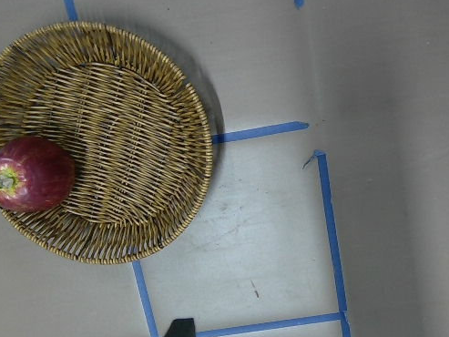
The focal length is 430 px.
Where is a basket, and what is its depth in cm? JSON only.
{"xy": [115, 128], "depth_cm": 47.2}
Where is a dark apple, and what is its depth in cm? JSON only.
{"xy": [29, 173], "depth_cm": 41.2}
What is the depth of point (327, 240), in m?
0.507
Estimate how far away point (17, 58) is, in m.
0.437
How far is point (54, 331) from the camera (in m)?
0.544
